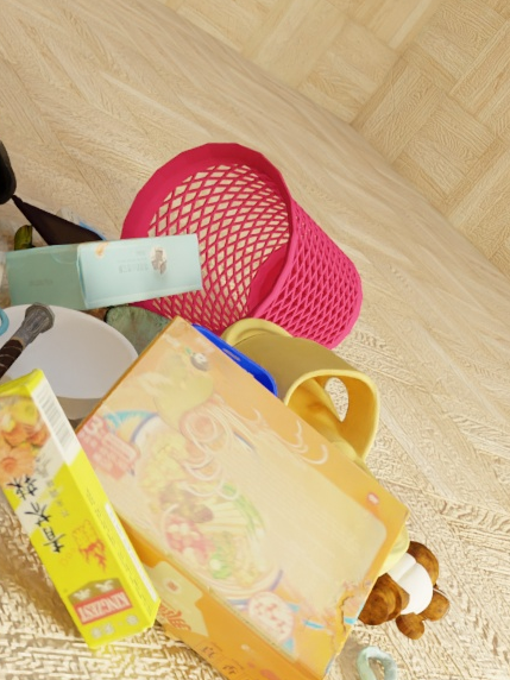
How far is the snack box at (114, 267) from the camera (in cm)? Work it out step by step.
Edge pixels: (7, 284), (201, 265)
Actual size parallel to the image plane ≈ 15.9 cm
Apparent size = √((201 - 7)² + (284 - 265)²) = 195 px
Focal length ≈ 1090 px
Distance from the camera = focal length × actual size / apparent size = 1090 × 15.9 / 195 = 88.9 cm
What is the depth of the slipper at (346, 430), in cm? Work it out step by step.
Edge pixels: (242, 318), (406, 550)
Actual size parallel to the image plane ≈ 21.5 cm
Apparent size = √((406 - 242)² + (550 - 318)²) = 284 px
Distance from the camera = focal length × actual size / apparent size = 1090 × 21.5 / 284 = 82.5 cm
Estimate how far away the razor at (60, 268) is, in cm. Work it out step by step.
Edge pixels: (10, 303), (100, 303)
Actual size parallel to the image plane ≈ 7.8 cm
Apparent size = 100 - 10 = 90 px
Distance from the camera = focal length × actual size / apparent size = 1090 × 7.8 / 90 = 94.5 cm
